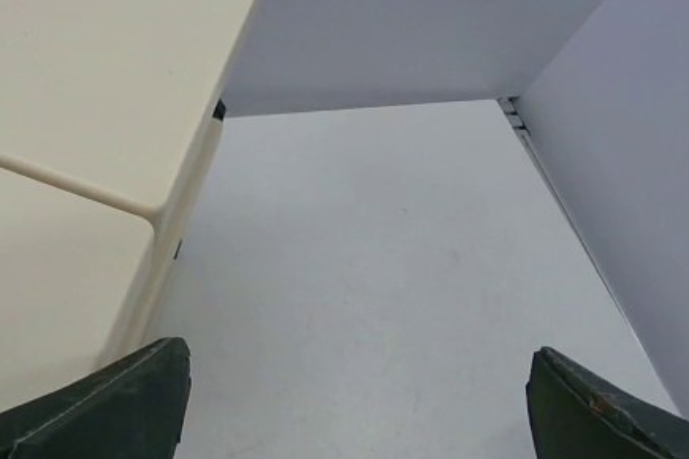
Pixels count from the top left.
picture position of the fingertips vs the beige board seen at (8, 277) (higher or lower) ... Lower.
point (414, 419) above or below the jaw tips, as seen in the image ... Below.
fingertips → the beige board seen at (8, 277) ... 3.4 in.
